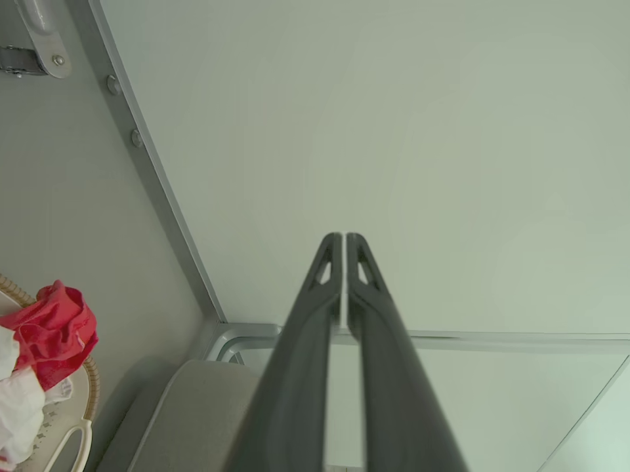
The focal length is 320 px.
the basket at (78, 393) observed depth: 0.424 meters.
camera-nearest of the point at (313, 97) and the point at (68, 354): The point at (68, 354).
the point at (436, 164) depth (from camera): 0.563 meters.
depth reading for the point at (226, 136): 0.608 meters.
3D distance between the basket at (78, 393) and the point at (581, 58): 0.828 meters.
